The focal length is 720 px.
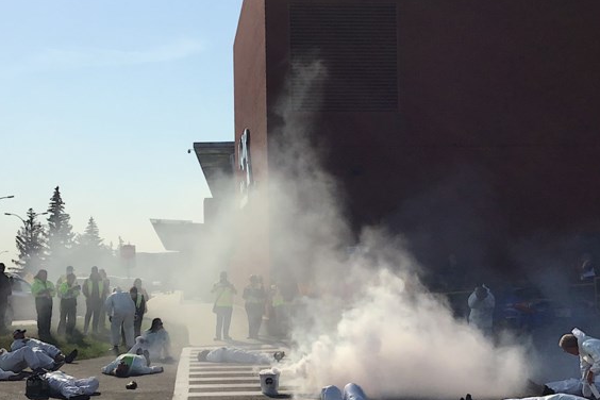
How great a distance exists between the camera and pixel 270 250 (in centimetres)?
2195

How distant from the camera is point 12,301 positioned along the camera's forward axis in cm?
2298

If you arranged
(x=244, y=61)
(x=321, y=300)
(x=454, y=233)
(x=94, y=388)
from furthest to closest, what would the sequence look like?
(x=244, y=61) → (x=454, y=233) → (x=321, y=300) → (x=94, y=388)

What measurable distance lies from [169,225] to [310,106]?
36.9 m

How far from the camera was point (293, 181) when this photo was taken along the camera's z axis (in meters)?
22.9

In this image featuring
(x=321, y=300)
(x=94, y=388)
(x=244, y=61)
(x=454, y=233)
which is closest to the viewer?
(x=94, y=388)

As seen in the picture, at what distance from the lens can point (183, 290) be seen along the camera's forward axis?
5237cm

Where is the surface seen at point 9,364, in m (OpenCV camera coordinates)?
(-5.25, 2.96, 12.68)

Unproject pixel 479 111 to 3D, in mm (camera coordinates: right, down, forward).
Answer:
(5775, -2854, 23703)

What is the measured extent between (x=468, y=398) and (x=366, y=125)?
591 inches

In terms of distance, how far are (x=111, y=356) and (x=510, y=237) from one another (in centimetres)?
1332

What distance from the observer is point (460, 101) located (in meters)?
23.7

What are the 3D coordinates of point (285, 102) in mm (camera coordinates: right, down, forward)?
(-471, -3110, 23257)

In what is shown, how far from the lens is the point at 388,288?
50.1ft

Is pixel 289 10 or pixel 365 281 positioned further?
pixel 289 10

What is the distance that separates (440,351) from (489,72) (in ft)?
47.9

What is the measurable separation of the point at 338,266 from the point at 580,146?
362 inches

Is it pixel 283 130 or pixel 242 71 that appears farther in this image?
pixel 242 71

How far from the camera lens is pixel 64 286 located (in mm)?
18912

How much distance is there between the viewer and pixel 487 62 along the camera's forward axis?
23.9m

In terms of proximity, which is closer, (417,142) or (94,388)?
(94,388)

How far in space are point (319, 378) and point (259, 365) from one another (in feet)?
12.8

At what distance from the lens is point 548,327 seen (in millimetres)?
16962
